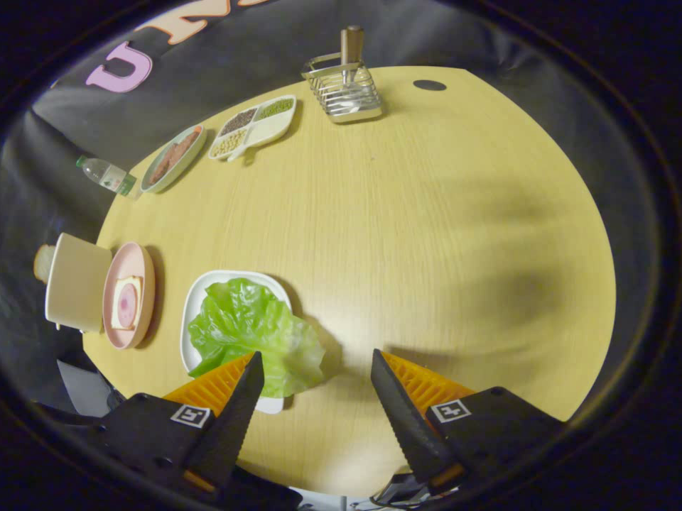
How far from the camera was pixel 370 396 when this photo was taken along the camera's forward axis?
149 millimetres

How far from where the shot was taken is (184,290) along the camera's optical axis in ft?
0.805

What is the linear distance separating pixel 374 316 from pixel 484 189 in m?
0.174

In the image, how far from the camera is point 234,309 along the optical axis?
187mm

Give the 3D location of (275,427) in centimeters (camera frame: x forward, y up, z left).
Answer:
(15.2, -18.3, 5.7)

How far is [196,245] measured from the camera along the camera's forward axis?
26.6 centimetres

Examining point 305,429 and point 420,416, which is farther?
point 305,429

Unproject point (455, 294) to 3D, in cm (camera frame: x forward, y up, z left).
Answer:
(16.5, -3.4, -9.1)

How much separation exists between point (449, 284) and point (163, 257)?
0.378m

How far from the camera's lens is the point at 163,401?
53 millimetres

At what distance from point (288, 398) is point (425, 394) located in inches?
5.30

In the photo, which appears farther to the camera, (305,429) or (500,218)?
(500,218)

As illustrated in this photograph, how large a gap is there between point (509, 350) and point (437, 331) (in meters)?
0.068

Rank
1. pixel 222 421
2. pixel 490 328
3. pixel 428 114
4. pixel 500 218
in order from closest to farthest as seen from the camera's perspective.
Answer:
1. pixel 222 421
2. pixel 490 328
3. pixel 500 218
4. pixel 428 114

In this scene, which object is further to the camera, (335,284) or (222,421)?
(335,284)

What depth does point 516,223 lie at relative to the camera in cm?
16.9

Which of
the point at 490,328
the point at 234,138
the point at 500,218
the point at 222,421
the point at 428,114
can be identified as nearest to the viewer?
the point at 222,421

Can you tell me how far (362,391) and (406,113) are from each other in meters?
0.367

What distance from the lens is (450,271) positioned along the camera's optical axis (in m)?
0.173

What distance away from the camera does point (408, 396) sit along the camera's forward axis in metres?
0.084

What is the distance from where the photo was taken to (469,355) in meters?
0.142

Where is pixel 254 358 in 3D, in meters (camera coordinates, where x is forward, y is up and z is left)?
(0.123, -0.073, 0.052)

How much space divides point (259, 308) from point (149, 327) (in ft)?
0.773
